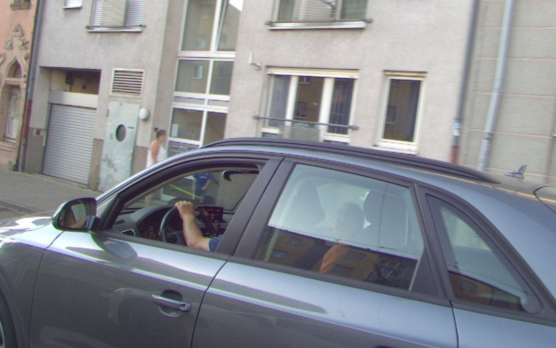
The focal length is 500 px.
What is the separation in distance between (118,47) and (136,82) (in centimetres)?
123

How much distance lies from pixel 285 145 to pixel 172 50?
14.4 feet

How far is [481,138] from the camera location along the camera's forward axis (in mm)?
7500

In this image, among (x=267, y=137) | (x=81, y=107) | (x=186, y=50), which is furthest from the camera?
(x=81, y=107)

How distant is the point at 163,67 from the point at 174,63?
35cm

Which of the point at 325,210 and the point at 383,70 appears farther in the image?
the point at 383,70

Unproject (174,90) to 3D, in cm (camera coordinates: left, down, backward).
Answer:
(249, -197, -1261)

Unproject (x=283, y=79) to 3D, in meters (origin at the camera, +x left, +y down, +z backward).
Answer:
(-0.14, -1.86, -10.21)

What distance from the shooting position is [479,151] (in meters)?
7.51

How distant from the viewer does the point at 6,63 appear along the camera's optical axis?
1666 cm

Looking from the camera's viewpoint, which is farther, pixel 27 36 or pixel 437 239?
pixel 27 36

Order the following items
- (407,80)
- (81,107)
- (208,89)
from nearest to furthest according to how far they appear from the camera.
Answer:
(407,80)
(208,89)
(81,107)

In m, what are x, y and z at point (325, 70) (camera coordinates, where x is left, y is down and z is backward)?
(-0.92, -1.88, -9.43)

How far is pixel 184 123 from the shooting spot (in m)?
13.1

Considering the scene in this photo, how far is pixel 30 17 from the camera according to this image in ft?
52.0

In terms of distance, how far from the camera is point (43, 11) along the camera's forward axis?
50.4ft

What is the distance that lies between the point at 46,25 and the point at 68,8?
1.04m

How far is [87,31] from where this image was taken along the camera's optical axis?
1398cm

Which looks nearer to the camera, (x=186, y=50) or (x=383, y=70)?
(x=383, y=70)

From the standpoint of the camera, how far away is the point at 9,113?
16969mm

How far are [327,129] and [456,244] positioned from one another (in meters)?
6.85

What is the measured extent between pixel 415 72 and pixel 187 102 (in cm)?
605

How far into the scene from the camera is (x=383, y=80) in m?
8.63
